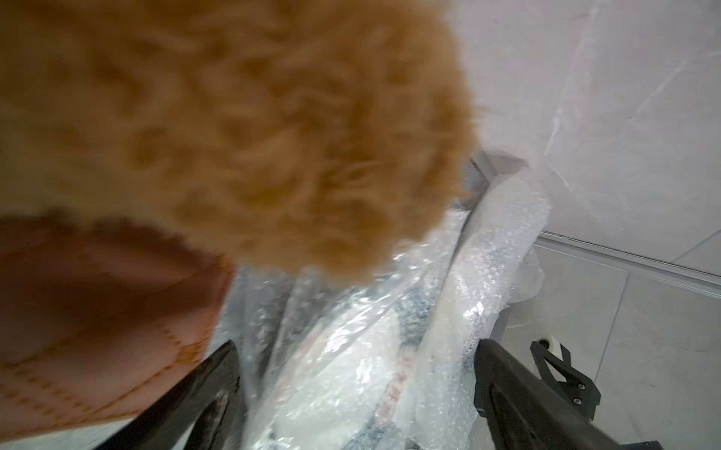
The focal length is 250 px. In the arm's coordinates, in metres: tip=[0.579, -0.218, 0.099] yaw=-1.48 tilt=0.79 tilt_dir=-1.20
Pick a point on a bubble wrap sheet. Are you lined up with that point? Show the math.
Bubble wrap sheet: at (447, 286)
Going straight down, the gripper lands at: (272, 288)
Offset right in the picture ~ 0.186 m
Offset up in the picture ~ -0.065 m
Picture right, in the arm's axes = (cos(yaw), sin(yaw)) = (cos(-1.48), sin(-1.48)) = (0.091, -0.996)
Picture up, in the arm's axes = (-sin(yaw), cos(yaw)) = (0.996, 0.091)
Move = offset right * picture right + offset up * picture up = 0.186 * (0.091, -0.996) + (-0.065) * (0.996, 0.091) = (-0.048, -0.191) m
Goal = tip + move = (0.579, -0.218) + (-0.048, -0.191) = (0.531, -0.409) m
Length of the move = sqrt((-0.048)**2 + (-0.191)**2) = 0.197 m
Lined up (within 0.02 m)? 0.197 >= 0.02, so no
